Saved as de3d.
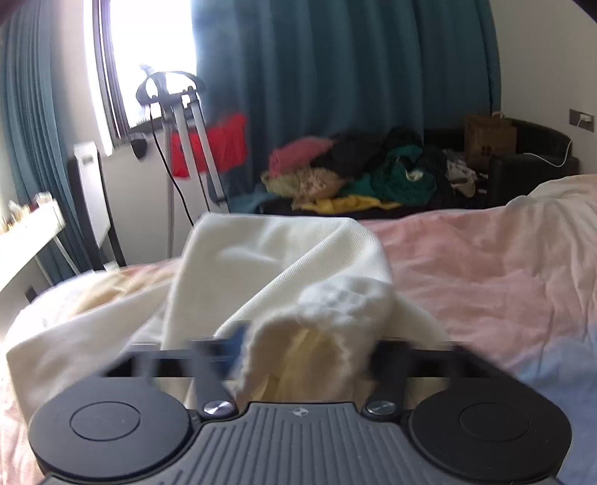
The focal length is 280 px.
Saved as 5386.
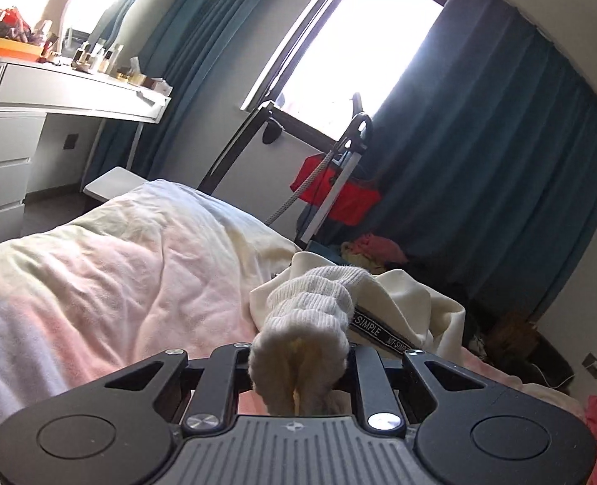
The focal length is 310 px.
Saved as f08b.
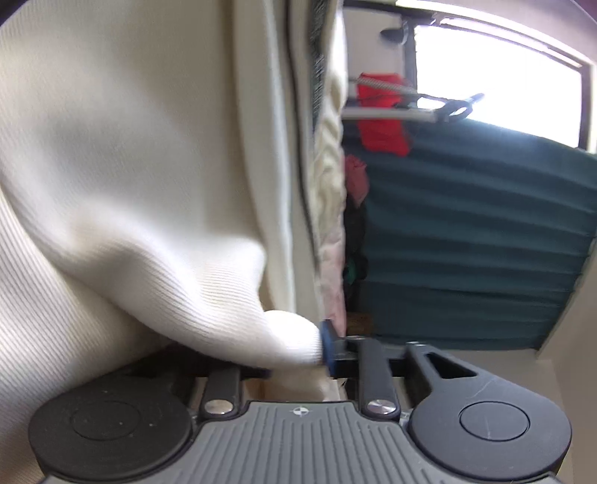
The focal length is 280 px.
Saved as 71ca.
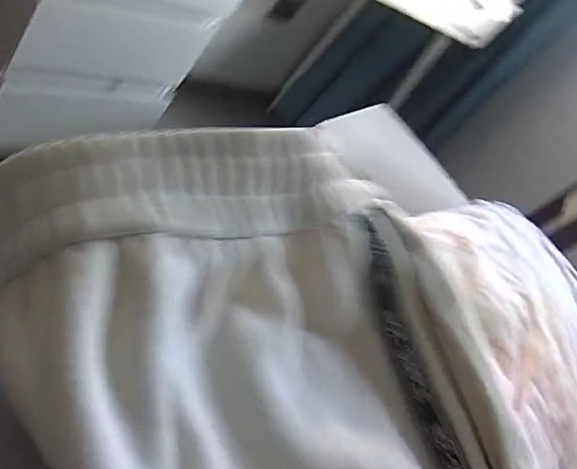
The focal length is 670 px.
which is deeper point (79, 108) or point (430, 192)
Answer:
point (430, 192)
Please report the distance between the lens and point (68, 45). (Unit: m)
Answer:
1.012
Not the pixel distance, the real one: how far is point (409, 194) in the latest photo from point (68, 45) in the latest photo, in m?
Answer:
0.655
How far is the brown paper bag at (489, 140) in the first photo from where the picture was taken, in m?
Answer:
1.094
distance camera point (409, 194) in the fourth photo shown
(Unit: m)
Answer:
1.231
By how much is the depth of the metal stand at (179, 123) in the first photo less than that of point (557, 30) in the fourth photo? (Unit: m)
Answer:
0.987
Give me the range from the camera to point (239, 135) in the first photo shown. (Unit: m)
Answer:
0.967
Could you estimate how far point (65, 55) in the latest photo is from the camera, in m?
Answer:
1.029
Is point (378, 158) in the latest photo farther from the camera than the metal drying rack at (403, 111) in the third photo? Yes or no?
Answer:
yes
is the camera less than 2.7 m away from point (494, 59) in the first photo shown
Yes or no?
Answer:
yes
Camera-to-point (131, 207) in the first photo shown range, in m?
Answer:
1.433
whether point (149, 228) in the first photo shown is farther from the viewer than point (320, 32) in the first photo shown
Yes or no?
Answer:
yes
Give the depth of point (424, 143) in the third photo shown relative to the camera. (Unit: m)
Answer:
1.298
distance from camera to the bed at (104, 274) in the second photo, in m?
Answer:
0.280
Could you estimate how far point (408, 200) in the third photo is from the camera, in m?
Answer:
1.513
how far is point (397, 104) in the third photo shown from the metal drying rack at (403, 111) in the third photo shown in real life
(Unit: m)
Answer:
0.071
